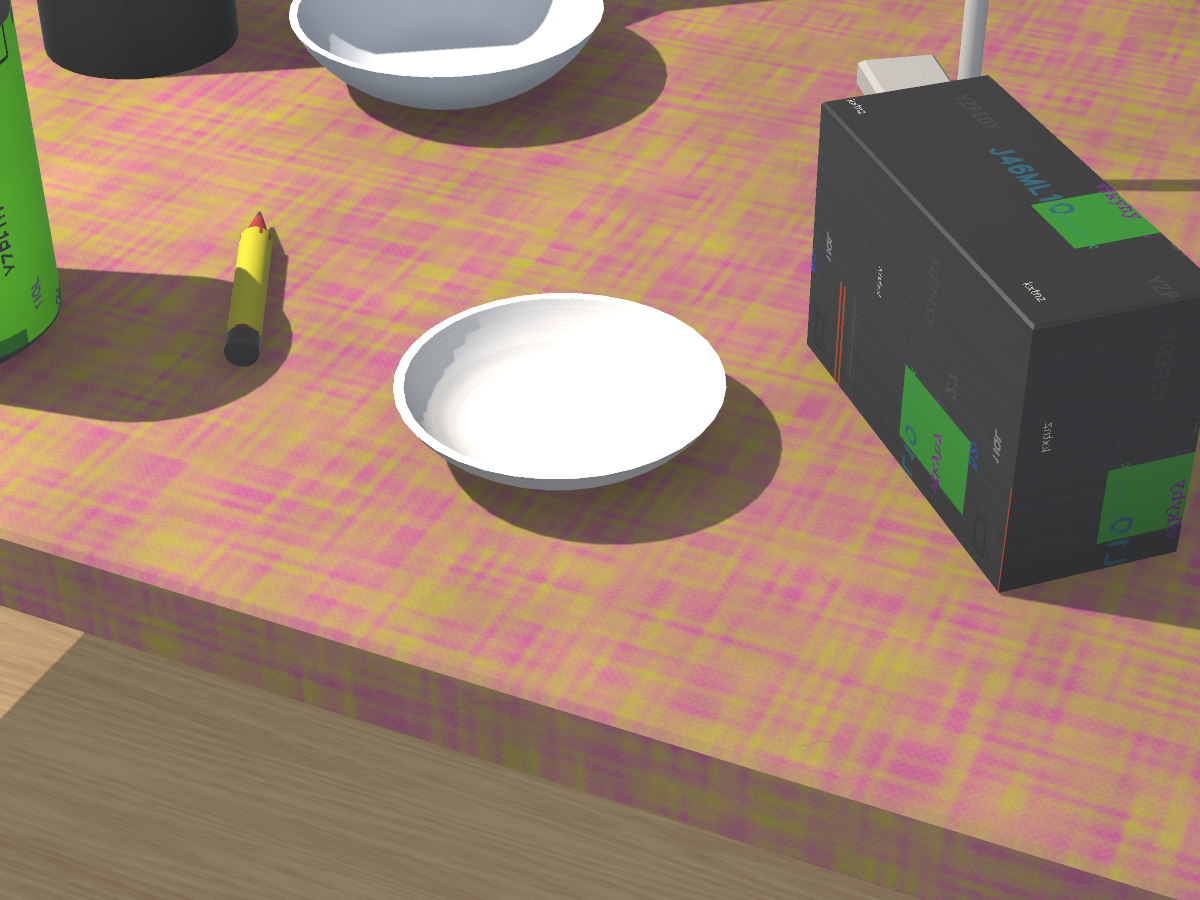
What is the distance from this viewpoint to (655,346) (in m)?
0.664

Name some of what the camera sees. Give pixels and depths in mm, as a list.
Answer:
- box (1006, 329): 551 mm
- pen (249, 295): 691 mm

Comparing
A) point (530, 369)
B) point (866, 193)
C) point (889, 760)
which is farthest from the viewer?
point (530, 369)

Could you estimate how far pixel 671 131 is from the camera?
0.803m

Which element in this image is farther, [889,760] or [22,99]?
[22,99]

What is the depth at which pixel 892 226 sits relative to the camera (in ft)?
1.987

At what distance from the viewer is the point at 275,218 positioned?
2.468 ft

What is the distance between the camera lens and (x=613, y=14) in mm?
885

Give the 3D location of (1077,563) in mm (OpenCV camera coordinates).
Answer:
(128, 30, 590)

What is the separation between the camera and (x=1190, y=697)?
1.816 feet

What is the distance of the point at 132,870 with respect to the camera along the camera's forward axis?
1.467m

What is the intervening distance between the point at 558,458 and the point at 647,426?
3.0 centimetres

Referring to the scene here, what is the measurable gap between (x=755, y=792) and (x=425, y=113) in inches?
14.19

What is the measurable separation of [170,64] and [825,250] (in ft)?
1.012

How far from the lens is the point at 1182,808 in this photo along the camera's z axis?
0.522 m

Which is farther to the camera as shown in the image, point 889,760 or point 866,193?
point 866,193

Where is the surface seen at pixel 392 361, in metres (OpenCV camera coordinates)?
(-0.064, -0.027, 0.680)

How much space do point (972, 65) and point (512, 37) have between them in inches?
7.90
